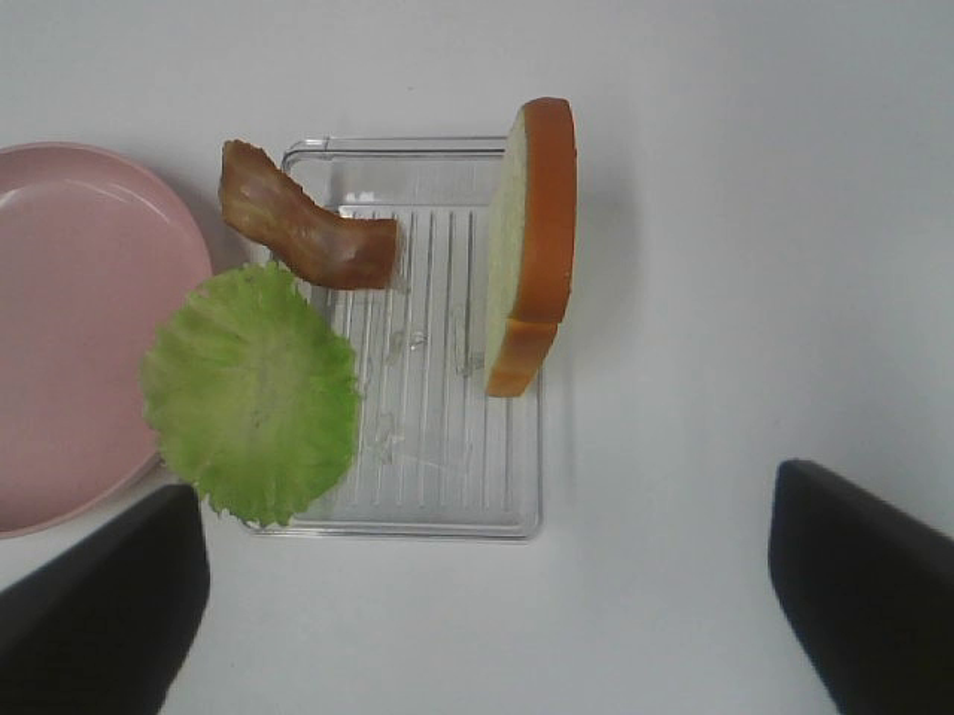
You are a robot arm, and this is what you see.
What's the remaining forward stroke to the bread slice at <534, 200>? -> I'd say 6.3 in.
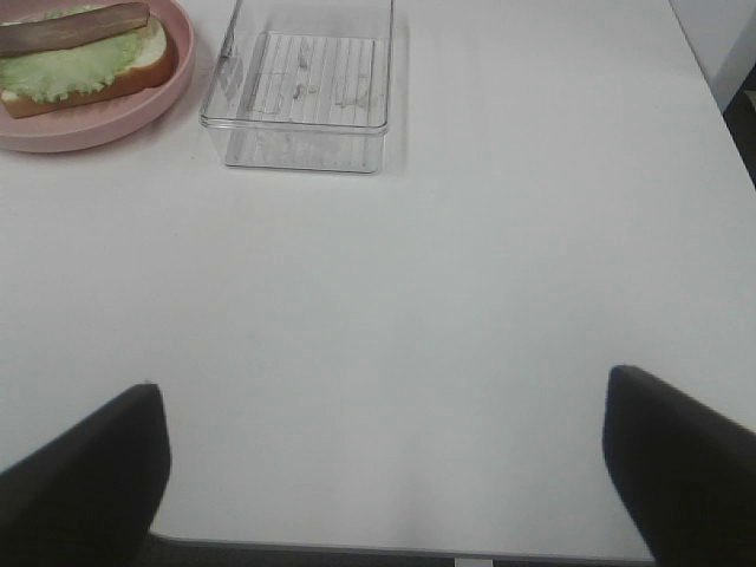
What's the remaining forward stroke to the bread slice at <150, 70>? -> I'd say 16.1 in.
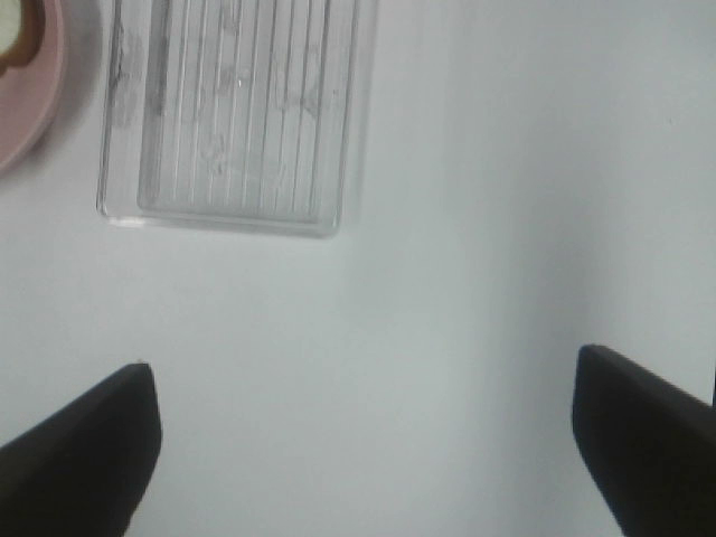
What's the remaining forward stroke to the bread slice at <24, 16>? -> I'd say 9.9 in.
